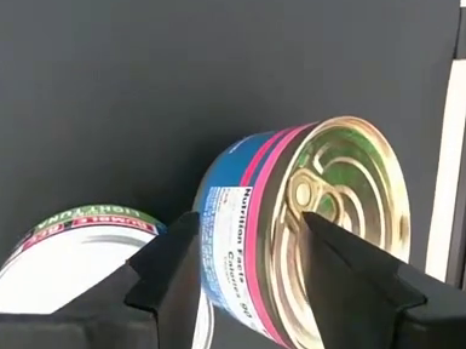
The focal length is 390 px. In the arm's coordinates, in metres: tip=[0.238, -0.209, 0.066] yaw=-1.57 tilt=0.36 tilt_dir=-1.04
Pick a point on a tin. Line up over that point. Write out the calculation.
Tin: pixel (318, 167)
Going straight down, the gripper lands at: (206, 202)
Error right in the image ≈ 0.037 m
Error up in the image ≈ 0.013 m
Image right, in the arm's axes = (cos(yaw), sin(yaw)) = (cos(-1.57), sin(-1.57)) = (0.001, -1.000)
Image up, in the arm's axes = (-sin(yaw), cos(yaw)) = (1.000, 0.001)
Move = error right × image right + error up × image up = 0.037 × (0.001, -1.000) + 0.013 × (1.000, 0.001) = (0.013, -0.037) m
Goal = tip + move = (0.238, -0.209) + (0.013, -0.037) = (0.251, -0.246) m
Length of the move = √(0.013² + (-0.037)²) = 0.039 m
Lined up already (within 0.02 m)? 0.039 ≥ 0.02, so no
